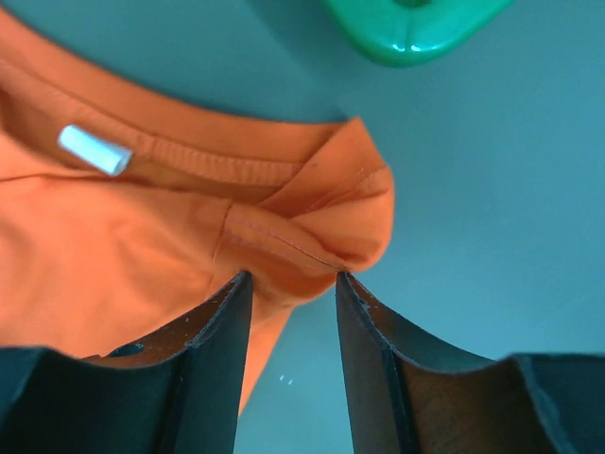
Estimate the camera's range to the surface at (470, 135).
Approx. 0.152 metres

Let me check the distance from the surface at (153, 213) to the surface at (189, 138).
Approx. 0.036 metres

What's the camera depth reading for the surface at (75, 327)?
Approx. 0.182 metres

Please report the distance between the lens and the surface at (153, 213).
Approx. 0.159 metres

